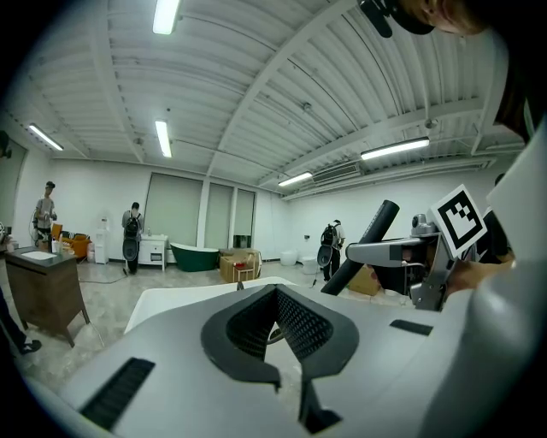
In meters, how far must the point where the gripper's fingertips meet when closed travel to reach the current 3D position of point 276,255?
5.208

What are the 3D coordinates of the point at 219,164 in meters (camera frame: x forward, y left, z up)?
(3.402, 1.531, 1.617)

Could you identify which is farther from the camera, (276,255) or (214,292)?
(276,255)

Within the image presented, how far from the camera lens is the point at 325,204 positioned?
13.561 ft

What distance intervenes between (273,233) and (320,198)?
86.88 inches

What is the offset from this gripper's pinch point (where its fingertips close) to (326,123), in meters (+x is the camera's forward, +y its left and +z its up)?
(1.659, -0.872, 1.667)

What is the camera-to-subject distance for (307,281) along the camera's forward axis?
2.994 m

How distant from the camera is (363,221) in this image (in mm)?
3136

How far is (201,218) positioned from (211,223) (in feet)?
1.242

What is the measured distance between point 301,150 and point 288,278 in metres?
3.109

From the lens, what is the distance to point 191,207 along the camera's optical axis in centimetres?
359.5

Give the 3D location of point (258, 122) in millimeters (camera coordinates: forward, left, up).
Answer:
(1885, 240, 1661)

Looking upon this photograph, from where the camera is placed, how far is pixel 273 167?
353.1cm

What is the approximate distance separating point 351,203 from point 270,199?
2915 millimetres

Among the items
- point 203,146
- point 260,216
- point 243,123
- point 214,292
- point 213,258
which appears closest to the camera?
point 214,292

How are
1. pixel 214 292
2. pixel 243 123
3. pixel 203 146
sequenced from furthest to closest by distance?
pixel 203 146
pixel 243 123
pixel 214 292

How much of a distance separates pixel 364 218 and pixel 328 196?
136.6 centimetres

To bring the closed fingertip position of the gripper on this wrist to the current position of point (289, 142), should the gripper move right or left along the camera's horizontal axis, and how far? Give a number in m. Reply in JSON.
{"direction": "right", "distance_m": 0.327}

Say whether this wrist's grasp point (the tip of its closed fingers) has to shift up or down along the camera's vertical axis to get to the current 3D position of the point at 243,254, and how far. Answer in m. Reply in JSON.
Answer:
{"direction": "down", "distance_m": 0.784}

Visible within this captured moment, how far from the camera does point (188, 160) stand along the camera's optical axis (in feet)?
10.133

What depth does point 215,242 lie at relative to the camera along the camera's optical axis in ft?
13.027

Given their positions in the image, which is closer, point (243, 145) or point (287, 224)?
point (243, 145)

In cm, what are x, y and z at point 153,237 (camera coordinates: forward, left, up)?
(262.9, 305.1, -41.7)

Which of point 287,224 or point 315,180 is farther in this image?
point 287,224

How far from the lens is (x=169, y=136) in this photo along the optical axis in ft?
6.511

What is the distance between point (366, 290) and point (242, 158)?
3.865 meters

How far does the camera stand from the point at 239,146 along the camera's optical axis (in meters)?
2.600
